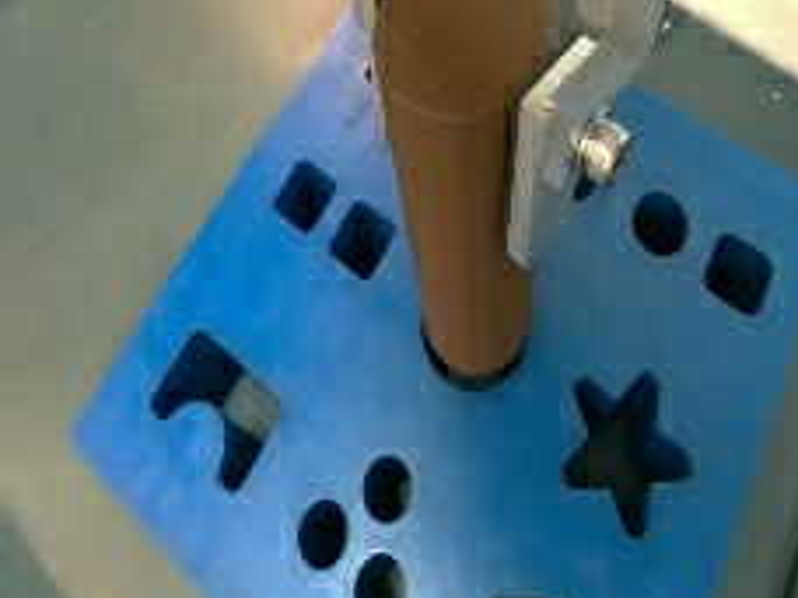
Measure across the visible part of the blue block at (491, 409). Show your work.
True size ≈ 23.6 cm
Edges: (158, 300), (744, 492)
Apparent size = sqrt((744 - 158)^2 + (492 - 300)^2) = 617 px
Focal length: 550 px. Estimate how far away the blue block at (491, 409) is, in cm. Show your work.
Depth = focal length * true size / apparent size = 550 * 23.6 / 617 = 21.0 cm
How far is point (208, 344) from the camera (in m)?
0.239
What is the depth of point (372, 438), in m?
0.207
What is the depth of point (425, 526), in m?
0.196
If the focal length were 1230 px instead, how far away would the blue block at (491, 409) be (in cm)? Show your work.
Depth = focal length * true size / apparent size = 1230 * 23.6 / 617 = 47.0 cm
